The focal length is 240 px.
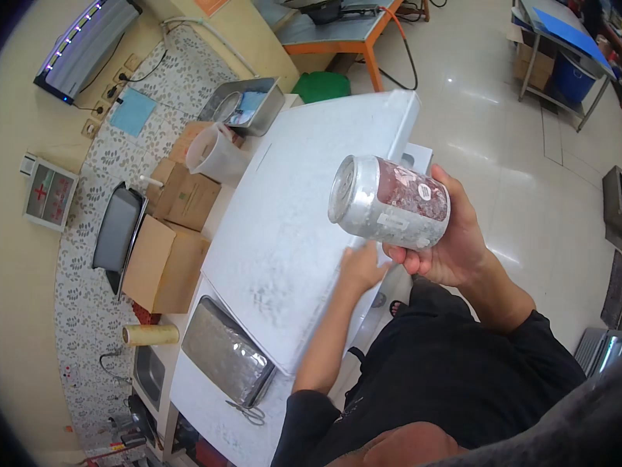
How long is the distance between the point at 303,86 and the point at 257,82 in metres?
0.430

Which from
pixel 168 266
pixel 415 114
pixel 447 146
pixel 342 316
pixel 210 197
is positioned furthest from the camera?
pixel 447 146

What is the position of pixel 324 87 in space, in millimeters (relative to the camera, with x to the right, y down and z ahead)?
(79, -978, 1395)

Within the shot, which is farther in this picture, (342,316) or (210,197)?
(210,197)

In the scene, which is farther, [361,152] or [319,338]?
[361,152]

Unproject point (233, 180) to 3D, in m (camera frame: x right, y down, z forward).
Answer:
(-0.376, -0.255, 1.098)

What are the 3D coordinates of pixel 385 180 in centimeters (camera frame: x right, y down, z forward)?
(5.1, -3.6, 15.8)

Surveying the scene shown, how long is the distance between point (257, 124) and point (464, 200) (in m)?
1.020

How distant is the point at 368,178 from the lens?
158mm

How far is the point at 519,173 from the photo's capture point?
46.37 inches

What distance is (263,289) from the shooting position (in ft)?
2.130

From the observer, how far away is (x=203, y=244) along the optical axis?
1.015 meters

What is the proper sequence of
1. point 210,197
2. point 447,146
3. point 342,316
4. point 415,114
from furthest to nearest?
point 447,146 > point 210,197 > point 415,114 > point 342,316

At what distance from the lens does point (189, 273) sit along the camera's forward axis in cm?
99.5

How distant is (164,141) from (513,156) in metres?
2.292

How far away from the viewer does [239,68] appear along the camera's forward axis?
3.425 feet

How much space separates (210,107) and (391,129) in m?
1.164

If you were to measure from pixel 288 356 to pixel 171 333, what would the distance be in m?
0.801

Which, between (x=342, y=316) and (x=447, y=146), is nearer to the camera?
(x=342, y=316)

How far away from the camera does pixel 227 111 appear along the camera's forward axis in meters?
1.262

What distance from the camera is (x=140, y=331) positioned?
31.98 inches

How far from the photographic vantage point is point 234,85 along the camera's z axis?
3.907ft

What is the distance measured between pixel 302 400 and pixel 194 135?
123.7cm
